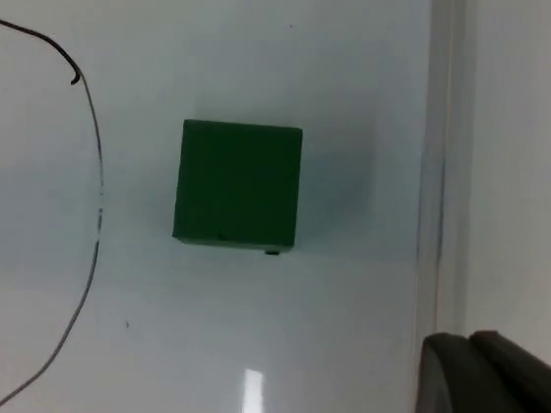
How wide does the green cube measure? I'd put it at 2 inches.
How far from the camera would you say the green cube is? Roughly 10 inches.
